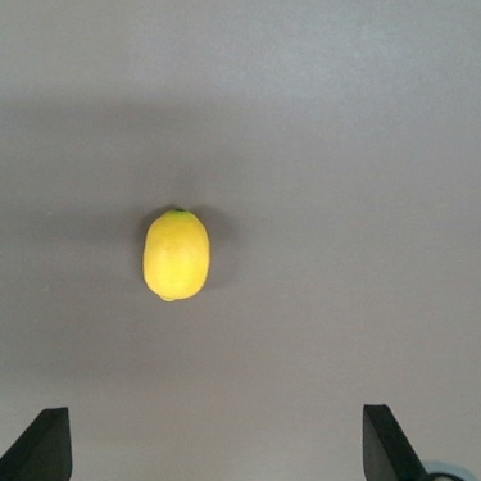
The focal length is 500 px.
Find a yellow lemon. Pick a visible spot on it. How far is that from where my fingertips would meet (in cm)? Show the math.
Where the fingertips would meet: pixel (216, 414), depth ≈ 16.4 cm
Yellow lemon: pixel (176, 248), depth ≈ 44.8 cm
Ahead = object depth − fingertip depth = 44.8 − 16.4 = 28.4 cm
Right of the fingertips ≈ -5.5 cm
Down from the fingertips ≈ -4.7 cm
Straight-line distance = √(ahead² + right² + down²) = √(28.4² + (-5.5)² + (-4.7)²) = 29.3 cm
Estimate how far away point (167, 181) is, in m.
0.485
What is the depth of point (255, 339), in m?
0.539
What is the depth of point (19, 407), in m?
0.556
